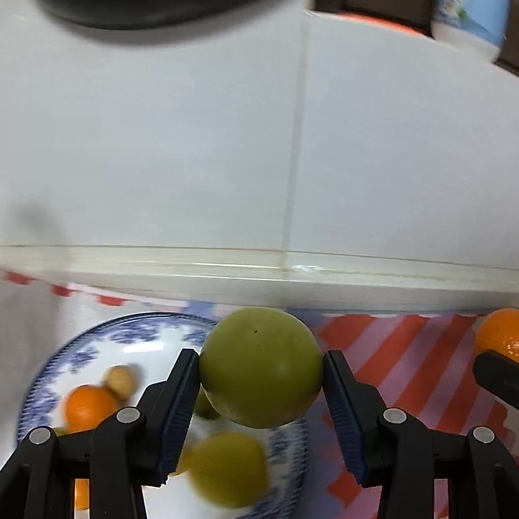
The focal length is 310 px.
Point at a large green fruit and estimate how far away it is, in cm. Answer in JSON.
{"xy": [260, 359], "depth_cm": 9.9}
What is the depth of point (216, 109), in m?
0.178
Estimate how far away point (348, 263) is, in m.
0.262
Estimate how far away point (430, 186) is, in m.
0.207
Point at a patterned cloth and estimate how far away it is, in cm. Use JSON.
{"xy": [418, 359], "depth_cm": 24.9}
